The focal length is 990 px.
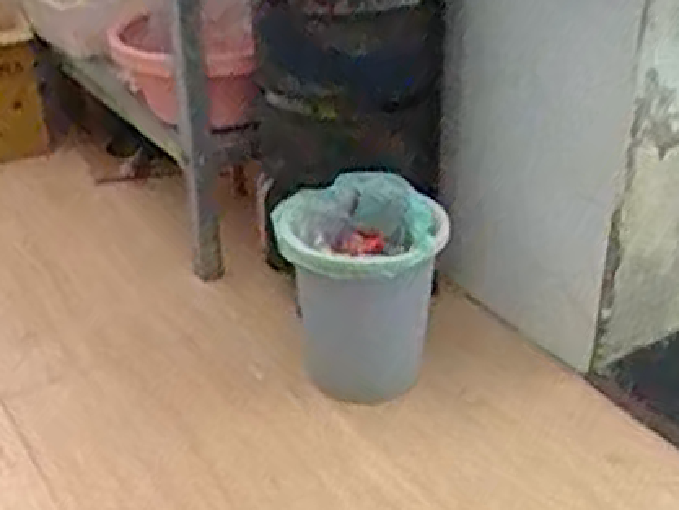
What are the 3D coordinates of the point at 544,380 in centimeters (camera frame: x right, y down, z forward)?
(29.6, 18.1, 142.5)

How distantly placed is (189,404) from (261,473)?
18.6cm

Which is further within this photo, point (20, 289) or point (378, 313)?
point (20, 289)

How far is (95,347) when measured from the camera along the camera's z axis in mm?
1588

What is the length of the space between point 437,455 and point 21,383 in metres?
0.661

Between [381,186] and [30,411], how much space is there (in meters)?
0.607

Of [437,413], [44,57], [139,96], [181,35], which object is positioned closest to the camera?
[437,413]

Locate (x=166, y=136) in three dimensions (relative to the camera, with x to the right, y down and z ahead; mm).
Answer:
(-290, -200, 1686)

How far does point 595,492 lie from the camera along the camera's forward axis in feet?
4.119

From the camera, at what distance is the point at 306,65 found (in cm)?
142.2

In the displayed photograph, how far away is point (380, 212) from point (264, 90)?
0.884 feet

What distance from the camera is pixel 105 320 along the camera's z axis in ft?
5.501

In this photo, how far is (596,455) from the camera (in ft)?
4.286

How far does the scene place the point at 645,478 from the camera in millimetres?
1269

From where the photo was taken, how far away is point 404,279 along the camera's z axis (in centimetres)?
126.4

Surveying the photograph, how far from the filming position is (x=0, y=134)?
2.130m

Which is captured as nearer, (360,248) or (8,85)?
(360,248)

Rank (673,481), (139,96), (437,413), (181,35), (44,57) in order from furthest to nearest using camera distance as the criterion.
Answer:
(44,57) → (139,96) → (181,35) → (437,413) → (673,481)

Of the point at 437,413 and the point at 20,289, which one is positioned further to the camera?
the point at 20,289

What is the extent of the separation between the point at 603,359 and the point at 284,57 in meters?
0.635

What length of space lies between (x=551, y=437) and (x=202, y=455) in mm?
476

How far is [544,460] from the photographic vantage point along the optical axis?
1.311m

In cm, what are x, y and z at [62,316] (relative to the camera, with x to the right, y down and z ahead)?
(-47.8, 10.7, 172.9)
